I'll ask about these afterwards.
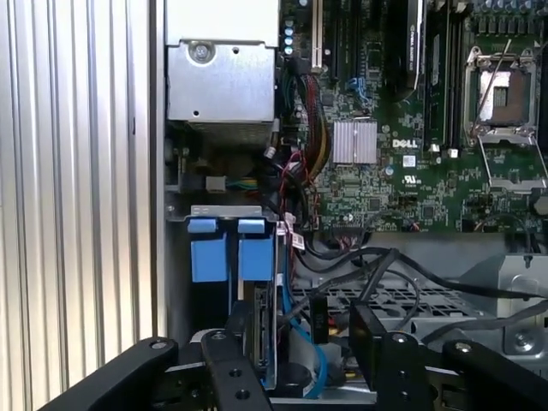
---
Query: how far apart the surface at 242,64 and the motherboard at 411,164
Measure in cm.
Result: 22.5
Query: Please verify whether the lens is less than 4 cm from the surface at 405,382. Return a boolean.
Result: False
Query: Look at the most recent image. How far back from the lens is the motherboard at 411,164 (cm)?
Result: 35.1
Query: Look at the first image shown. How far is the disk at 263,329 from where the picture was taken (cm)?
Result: 22.2
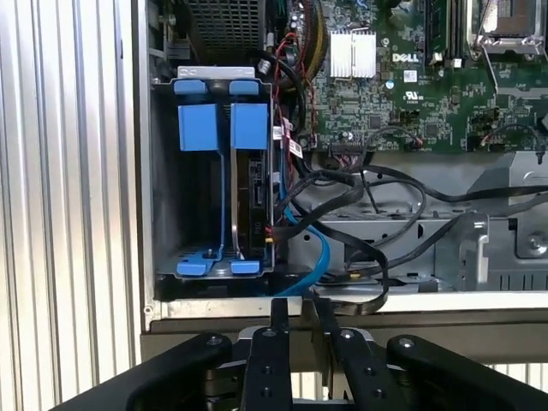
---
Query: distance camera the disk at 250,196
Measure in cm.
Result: 20.3
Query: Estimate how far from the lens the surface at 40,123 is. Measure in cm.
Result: 33.7
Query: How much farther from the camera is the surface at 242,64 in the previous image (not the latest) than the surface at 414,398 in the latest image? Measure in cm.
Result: 10.6
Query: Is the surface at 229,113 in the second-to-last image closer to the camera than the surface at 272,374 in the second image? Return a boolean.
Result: False
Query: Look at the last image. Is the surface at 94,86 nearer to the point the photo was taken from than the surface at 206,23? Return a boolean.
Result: False
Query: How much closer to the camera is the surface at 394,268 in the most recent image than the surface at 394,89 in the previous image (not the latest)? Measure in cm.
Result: 4.5
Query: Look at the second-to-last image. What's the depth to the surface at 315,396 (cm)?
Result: 21.5
